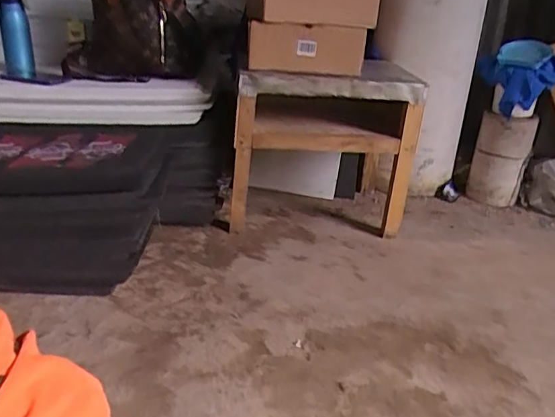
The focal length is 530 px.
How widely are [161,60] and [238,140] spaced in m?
0.31

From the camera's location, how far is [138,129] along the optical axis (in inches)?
48.48

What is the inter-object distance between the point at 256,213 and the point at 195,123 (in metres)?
0.29

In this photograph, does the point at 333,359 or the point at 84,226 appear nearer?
the point at 333,359

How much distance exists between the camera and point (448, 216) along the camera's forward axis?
56.88 inches

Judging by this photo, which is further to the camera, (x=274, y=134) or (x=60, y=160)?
(x=274, y=134)

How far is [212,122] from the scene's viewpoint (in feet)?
4.20

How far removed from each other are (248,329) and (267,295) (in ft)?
0.36

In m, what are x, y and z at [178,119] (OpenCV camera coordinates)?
(-0.233, -0.209, 1.238)

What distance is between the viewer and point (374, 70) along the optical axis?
1613mm

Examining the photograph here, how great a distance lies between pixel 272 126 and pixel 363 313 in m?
0.50

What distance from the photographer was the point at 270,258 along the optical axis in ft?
3.87

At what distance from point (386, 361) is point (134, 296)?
48.5 cm

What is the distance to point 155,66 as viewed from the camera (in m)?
1.32

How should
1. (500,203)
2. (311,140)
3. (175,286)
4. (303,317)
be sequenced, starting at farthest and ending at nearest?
(500,203) > (311,140) > (175,286) > (303,317)

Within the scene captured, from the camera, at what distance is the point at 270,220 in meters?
1.35

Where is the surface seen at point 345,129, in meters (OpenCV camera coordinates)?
(0.161, -0.187, 1.245)

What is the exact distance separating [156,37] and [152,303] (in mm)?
675

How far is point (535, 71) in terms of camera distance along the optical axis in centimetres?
148.0

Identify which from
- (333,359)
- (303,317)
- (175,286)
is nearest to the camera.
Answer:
(333,359)

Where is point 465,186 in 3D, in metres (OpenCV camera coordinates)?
(0.556, -0.066, 1.565)

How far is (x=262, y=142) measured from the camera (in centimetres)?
130.9
